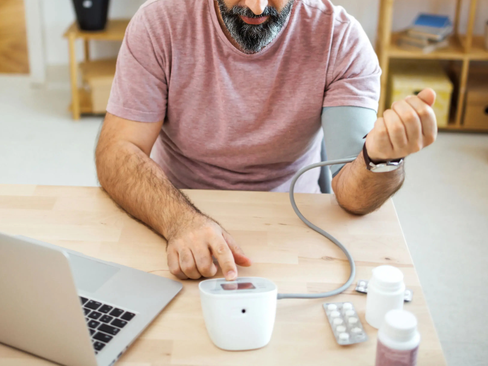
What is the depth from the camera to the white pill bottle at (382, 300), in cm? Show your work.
Edge pixels: (386, 264), (378, 328)
True span parallel to the image plane ≈ 8.6 cm
Span in the image = √((386 − 378)² + (328 − 264)²) = 64 px
Focal length ≈ 690 px
Depth = focal length × true span ÷ span in the image = 690 × 8.6 ÷ 64 = 92.7 cm
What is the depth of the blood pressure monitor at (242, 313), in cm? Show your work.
Edge pixels: (201, 305), (276, 305)
True span parallel to the image plane ≈ 9.7 cm
Span in the image = 276 − 201 = 75 px
Depth = focal length × true span ÷ span in the image = 690 × 9.7 ÷ 75 = 89.2 cm
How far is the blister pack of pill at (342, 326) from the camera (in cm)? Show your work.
Edge pixels: (337, 302), (353, 343)
True span parallel to the image plane ≈ 6.0 cm
Span in the image = √((353 − 337)² + (343 − 302)²) = 44 px
Depth = focal length × true span ÷ span in the image = 690 × 6.0 ÷ 44 = 94.1 cm
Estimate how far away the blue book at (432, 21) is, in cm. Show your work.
Edge pixels: (414, 19), (451, 23)
True span parallel to the image plane ≈ 17.5 cm
Span in the image = √((451 − 414)² + (23 − 19)²) = 37 px
Depth = focal length × true span ÷ span in the image = 690 × 17.5 ÷ 37 = 326.4 cm
